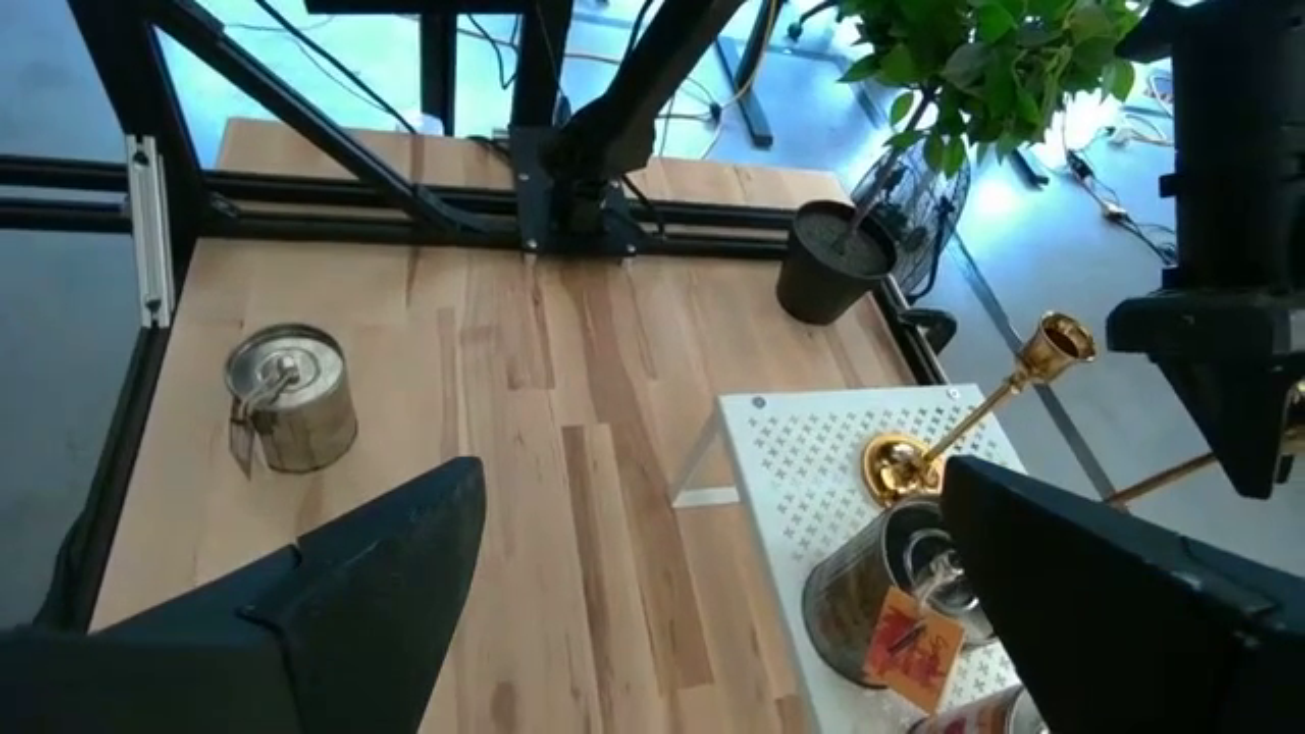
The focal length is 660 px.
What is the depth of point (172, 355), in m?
0.54
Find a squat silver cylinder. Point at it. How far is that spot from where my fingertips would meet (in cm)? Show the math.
Where the fingertips would meet: at (730, 481), depth ≈ 10.9 cm
Squat silver cylinder: at (288, 376), depth ≈ 45.9 cm
Forward = object depth - fingertip depth = 45.9 - 10.9 = 35.0 cm
Right of the fingertips ≈ -27.5 cm
Down from the fingertips ≈ -1.3 cm
Straight-line distance = √(forward² + right² + down²) = √(35.0² + (-27.5)² + (-1.3)²) = 44.5 cm
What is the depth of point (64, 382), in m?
1.35
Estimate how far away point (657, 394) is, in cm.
64.9
